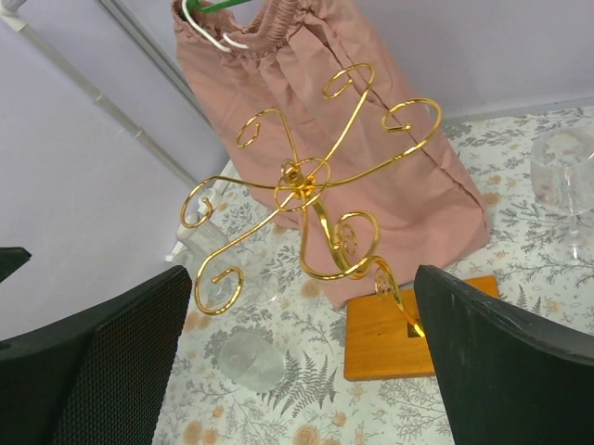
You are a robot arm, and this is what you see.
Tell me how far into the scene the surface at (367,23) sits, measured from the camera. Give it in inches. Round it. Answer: ~15 in.
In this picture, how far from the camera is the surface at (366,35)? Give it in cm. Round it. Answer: ~39 cm.
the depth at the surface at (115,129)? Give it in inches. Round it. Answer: ~34 in.
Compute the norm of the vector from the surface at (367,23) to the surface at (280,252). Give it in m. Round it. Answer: ~0.48 m.
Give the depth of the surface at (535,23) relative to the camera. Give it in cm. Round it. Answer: ~57 cm.
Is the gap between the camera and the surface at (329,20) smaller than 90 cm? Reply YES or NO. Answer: YES.
